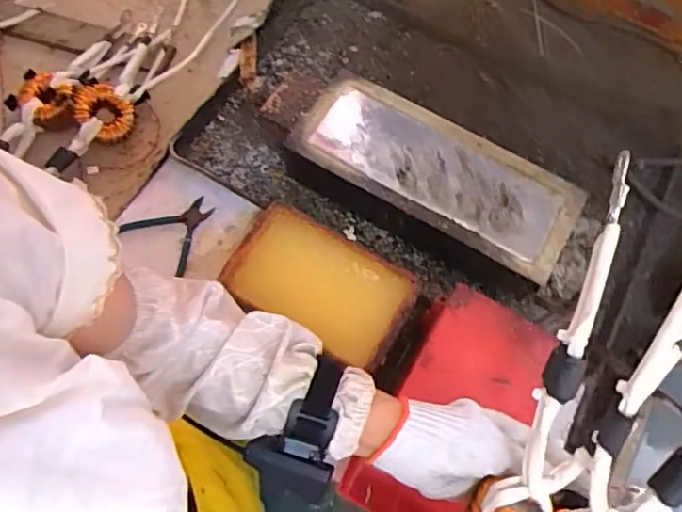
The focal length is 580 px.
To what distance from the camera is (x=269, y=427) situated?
1.415 ft

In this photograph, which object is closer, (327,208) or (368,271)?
(368,271)

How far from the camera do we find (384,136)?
707 millimetres

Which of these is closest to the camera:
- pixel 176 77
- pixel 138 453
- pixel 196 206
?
pixel 138 453

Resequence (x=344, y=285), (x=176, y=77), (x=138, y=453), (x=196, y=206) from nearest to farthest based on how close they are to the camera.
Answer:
1. (x=138, y=453)
2. (x=344, y=285)
3. (x=196, y=206)
4. (x=176, y=77)

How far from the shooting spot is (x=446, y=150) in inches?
27.89

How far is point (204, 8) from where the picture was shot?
88.8 centimetres

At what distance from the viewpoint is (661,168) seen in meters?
0.78

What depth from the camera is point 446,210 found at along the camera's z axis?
667mm

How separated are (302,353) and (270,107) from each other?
1.310ft

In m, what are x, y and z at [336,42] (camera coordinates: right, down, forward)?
(-0.006, -0.323, 0.873)

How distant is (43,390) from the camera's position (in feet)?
0.81

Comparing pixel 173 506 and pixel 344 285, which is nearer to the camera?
pixel 173 506

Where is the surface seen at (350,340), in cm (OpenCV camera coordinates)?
(1.1, 9.1, 62.0)

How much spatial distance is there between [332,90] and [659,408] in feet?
1.71

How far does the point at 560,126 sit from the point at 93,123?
2.120ft

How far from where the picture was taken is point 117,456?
27.2cm

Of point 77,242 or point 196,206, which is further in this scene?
point 196,206

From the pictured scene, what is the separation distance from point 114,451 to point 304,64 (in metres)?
0.69

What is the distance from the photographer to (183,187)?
2.439 ft

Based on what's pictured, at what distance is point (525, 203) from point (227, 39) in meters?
0.48

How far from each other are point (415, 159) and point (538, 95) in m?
0.28

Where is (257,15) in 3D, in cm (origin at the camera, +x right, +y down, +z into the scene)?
(-11.8, -34.0, 81.3)
